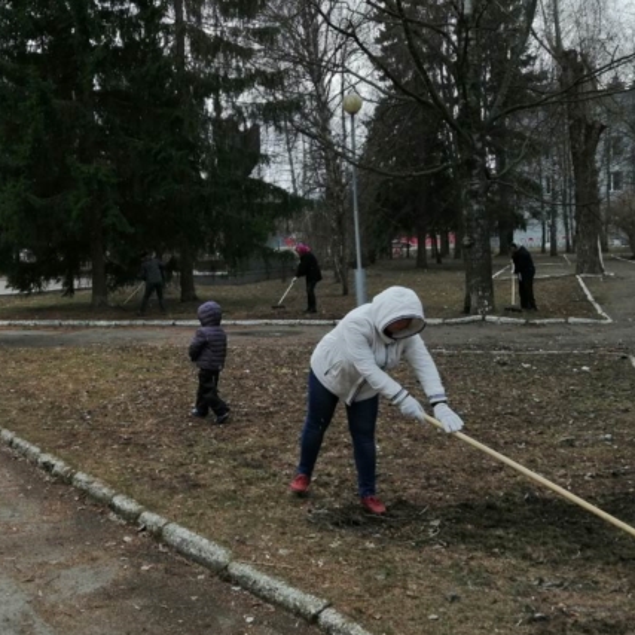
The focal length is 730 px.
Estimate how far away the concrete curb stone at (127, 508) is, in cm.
516.8
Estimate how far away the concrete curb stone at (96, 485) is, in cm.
562.1
